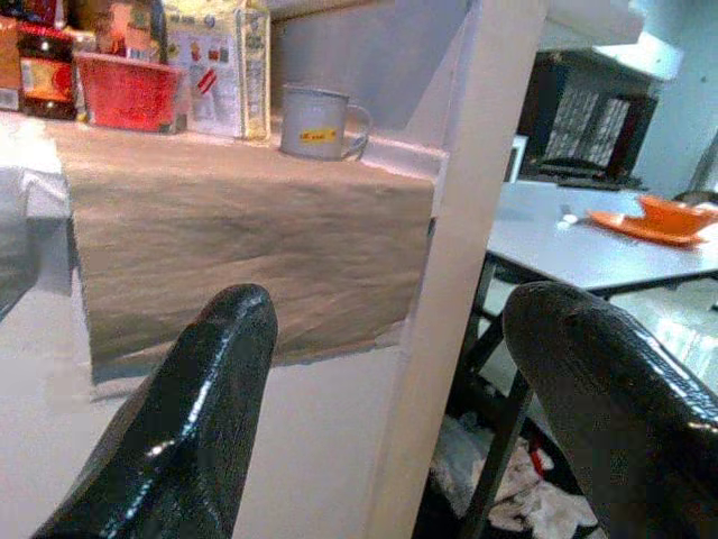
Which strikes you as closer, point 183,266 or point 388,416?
point 183,266

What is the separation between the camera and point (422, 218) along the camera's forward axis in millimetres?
493

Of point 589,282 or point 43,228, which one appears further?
point 589,282

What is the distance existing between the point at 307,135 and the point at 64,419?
0.38 meters

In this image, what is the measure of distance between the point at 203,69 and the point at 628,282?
65.5 centimetres

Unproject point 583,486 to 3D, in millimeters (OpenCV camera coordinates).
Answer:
(38, 38, 76)

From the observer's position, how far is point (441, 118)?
1.636 feet

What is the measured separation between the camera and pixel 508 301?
0.10m

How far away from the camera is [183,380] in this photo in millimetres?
64

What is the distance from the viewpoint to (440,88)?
497 millimetres

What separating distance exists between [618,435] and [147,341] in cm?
37.4

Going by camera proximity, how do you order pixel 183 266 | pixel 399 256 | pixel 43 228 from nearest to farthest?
pixel 43 228, pixel 183 266, pixel 399 256

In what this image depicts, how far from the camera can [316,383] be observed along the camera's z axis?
1.685 feet

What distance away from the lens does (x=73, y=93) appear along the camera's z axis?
0.61 metres

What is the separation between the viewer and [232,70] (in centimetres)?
65.3

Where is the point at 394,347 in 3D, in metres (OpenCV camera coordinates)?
(0.044, 0.105, 0.565)

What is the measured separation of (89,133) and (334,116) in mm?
278

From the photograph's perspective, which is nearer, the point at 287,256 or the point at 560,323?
the point at 560,323

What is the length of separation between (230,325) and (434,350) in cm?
54.5

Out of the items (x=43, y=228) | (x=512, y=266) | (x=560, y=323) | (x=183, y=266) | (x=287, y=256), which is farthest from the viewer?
(x=512, y=266)

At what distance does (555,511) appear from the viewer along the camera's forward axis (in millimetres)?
831

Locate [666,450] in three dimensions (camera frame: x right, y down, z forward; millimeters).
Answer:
(40, 24, 58)

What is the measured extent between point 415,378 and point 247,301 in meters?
0.54
